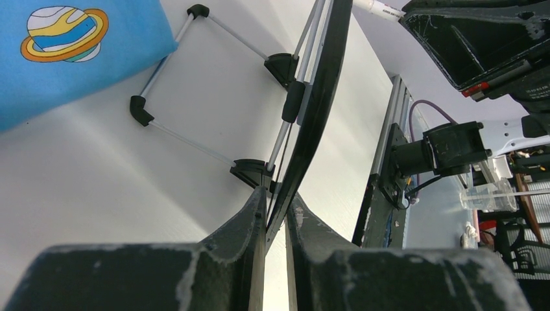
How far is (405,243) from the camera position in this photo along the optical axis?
19.98 inches

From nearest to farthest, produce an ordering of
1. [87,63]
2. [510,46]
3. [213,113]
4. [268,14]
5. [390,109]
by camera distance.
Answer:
[87,63], [510,46], [213,113], [268,14], [390,109]

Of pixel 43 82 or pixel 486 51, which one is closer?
pixel 43 82

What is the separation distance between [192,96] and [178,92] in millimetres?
14

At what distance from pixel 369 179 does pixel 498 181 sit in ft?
1.962

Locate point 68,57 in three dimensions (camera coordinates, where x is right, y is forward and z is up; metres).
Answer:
(-0.137, 0.180, 0.064)

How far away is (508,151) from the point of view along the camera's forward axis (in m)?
0.433

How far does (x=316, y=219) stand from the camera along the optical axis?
9.6 centimetres

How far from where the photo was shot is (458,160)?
457 millimetres

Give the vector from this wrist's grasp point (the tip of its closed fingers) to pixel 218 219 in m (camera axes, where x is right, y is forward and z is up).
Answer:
(-0.053, 0.104, -0.039)

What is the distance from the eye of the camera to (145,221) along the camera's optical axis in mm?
209

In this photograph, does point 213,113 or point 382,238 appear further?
point 382,238

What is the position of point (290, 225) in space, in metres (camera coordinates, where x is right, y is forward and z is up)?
(0.004, 0.103, -0.025)

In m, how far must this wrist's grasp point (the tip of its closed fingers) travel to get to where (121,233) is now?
0.123

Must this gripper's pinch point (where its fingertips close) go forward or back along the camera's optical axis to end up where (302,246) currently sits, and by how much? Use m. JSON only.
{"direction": "back", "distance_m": 0.077}

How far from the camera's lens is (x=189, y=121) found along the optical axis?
0.257m

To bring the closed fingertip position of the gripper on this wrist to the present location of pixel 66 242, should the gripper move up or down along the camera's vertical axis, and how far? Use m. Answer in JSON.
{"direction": "down", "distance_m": 0.035}

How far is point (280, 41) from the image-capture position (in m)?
0.396

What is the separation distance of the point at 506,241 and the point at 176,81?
13.784 ft

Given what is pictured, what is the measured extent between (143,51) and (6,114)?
0.321 ft

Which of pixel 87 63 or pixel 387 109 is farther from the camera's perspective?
pixel 387 109

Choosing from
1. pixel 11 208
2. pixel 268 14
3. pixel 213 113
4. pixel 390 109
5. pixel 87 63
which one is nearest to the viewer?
pixel 11 208

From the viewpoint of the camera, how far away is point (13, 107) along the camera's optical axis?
0.159 metres

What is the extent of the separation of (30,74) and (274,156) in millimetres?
203

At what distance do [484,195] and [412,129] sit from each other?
1.172 feet

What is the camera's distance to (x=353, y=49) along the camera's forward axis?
57.5 cm

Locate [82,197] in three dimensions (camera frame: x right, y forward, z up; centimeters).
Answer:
(-13.1, 18.4, -2.8)
